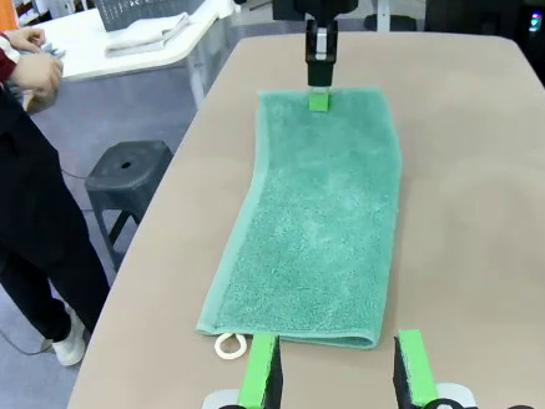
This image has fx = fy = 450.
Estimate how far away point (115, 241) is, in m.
1.600
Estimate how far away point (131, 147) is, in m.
1.459
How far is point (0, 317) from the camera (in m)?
1.469
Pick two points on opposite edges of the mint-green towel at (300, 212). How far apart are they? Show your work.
True size: about 18.4 cm
Endpoints: (243, 204), (394, 226)
Size in pixels = sqrt((394 - 243)^2 + (226 - 204)^2) = 153 px
